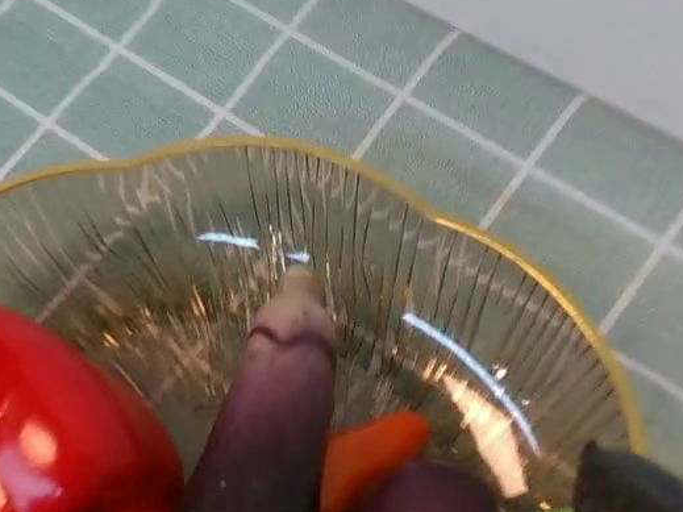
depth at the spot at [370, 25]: 41 cm.
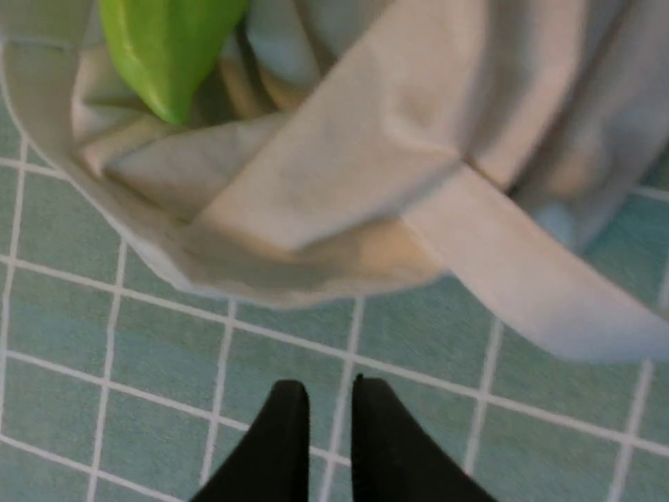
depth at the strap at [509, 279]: 19 cm.
